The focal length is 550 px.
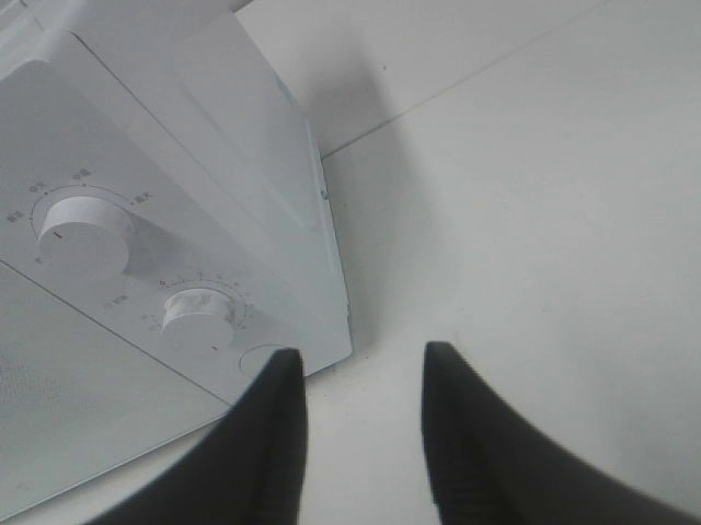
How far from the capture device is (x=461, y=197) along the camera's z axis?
402 millimetres

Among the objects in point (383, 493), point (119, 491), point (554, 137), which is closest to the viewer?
point (119, 491)

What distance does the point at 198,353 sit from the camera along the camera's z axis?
0.292 meters

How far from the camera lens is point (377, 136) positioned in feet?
1.649

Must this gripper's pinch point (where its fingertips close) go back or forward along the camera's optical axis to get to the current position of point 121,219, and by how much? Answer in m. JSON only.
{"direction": "forward", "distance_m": 0.116}

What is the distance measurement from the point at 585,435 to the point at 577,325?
0.061 m

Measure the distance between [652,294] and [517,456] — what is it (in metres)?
0.253

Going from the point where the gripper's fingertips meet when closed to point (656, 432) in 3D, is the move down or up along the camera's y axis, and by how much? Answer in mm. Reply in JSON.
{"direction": "down", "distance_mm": 55}

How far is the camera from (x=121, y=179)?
9.13 inches

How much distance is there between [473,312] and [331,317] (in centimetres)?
8.7

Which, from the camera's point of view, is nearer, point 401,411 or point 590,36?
point 401,411

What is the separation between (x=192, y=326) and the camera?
10.91 inches

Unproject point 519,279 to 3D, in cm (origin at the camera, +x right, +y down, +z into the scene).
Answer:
(10.3, 2.2, 33.5)

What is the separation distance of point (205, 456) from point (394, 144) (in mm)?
428

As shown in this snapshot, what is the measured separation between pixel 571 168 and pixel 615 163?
0.087 ft

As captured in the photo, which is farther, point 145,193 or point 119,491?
point 145,193

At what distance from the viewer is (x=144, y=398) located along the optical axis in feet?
1.102

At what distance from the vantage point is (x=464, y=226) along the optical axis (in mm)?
383

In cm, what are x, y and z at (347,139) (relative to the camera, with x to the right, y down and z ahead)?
(-0.3, -9.8, 52.0)

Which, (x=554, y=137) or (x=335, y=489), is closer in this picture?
(x=335, y=489)

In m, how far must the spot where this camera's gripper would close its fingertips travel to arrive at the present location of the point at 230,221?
0.162

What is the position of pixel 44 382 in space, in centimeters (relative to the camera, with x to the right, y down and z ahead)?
(-17.3, 7.9, 31.2)

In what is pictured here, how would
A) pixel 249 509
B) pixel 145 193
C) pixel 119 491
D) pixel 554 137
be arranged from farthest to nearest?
pixel 554 137
pixel 145 193
pixel 249 509
pixel 119 491

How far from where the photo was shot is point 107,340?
11.69 inches

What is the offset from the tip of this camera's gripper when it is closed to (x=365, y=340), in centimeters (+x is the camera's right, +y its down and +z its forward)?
(0.9, 3.3, 23.9)

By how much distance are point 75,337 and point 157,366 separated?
48 mm

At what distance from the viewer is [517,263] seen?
344mm
